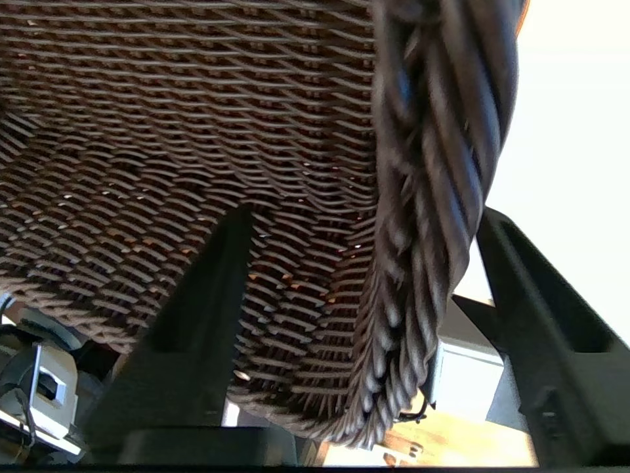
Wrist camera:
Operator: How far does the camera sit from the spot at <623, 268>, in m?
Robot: 0.301 m.
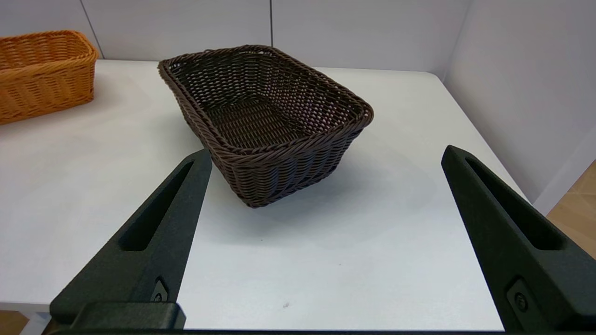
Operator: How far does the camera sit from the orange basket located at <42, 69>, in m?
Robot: 0.474 m.
